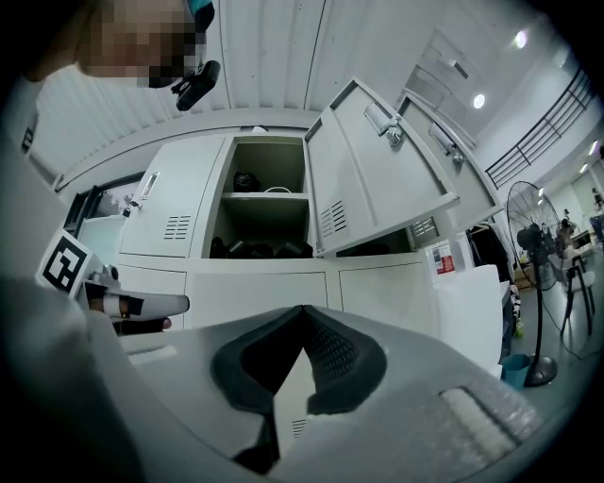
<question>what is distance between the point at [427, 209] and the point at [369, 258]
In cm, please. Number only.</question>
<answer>19.3</answer>
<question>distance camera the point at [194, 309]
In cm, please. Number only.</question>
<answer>21.7</answer>
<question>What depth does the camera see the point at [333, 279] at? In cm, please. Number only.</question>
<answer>27.9</answer>
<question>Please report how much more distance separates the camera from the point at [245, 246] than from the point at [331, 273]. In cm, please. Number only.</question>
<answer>4.7</answer>
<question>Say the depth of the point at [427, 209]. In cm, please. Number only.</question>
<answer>13.2</answer>
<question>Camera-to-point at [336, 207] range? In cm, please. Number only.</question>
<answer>28.1</answer>
